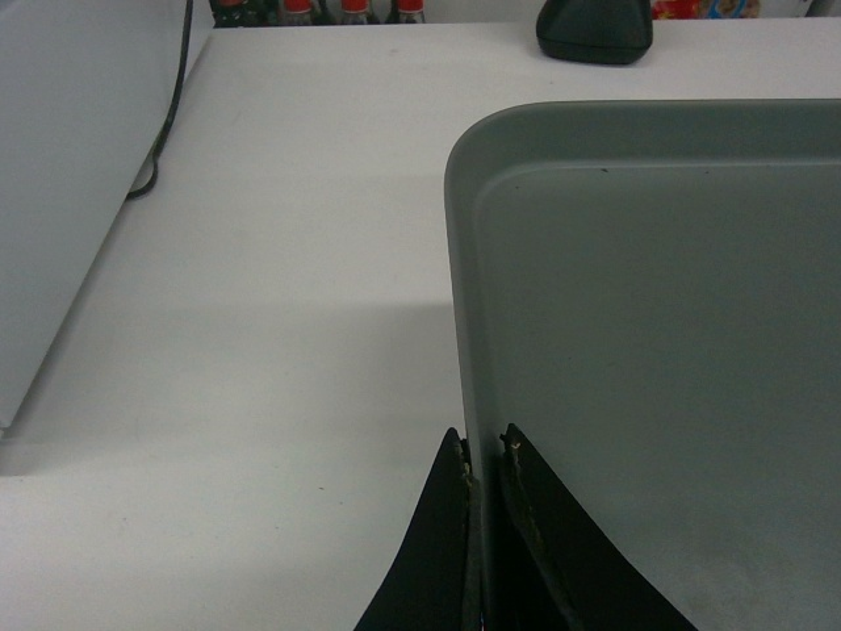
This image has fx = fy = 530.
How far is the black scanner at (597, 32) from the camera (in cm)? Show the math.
True size: about 9.3 cm
Opposite edges: (536, 32), (652, 32)
Apparent size = 652 - 536 = 116 px
Distance = focal length * true size / apparent size = 530 * 9.3 / 116 = 42.5 cm
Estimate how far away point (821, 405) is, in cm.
11.1
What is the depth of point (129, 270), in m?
0.272
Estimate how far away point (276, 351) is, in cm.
23.6
